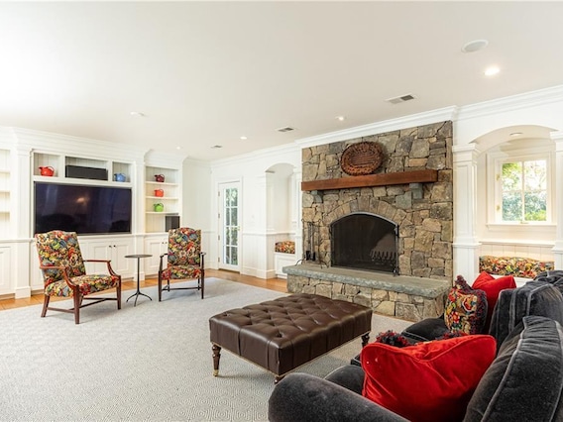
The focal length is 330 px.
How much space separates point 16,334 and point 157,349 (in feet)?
5.38

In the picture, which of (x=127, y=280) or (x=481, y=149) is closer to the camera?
(x=481, y=149)

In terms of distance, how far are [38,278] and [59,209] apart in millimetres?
1140

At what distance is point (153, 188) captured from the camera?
22.9ft

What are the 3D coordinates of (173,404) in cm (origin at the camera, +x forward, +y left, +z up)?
(216, 70, -126)

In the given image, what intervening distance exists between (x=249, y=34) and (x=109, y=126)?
3381mm

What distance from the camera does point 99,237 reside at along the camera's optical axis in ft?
19.4

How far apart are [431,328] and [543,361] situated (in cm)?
152

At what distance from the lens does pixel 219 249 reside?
7.70 m

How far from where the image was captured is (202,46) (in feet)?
8.46

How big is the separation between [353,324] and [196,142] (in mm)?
4456

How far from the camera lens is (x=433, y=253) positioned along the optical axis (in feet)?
13.4

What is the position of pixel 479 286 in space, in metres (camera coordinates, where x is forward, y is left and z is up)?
(2.10, -1.30, -0.50)

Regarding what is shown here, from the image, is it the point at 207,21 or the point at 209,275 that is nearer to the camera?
the point at 207,21

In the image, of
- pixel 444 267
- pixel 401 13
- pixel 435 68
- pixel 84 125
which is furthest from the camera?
pixel 84 125

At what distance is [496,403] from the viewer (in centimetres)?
74

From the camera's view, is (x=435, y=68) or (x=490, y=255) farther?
(x=490, y=255)

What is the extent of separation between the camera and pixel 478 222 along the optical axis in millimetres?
5500

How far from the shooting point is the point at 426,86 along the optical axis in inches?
129

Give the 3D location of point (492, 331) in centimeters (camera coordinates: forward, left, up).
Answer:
(156, -103, -59)

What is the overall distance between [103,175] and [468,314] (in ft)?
20.1

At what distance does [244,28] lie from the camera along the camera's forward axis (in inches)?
91.7

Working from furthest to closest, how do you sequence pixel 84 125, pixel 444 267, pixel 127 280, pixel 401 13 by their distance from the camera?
pixel 127 280 → pixel 84 125 → pixel 444 267 → pixel 401 13
